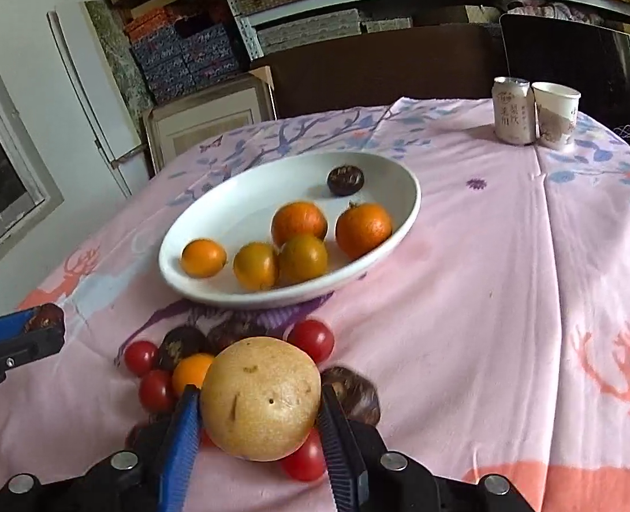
In this image, the depth of the yellow round fruit at (261, 399) is roughly 10.3 cm.
Ranking point (42, 446) and point (349, 174) by depth, the farther comes out as point (349, 174).
When point (330, 381) and point (446, 167) are compared by distance to the camera, the closer is point (330, 381).
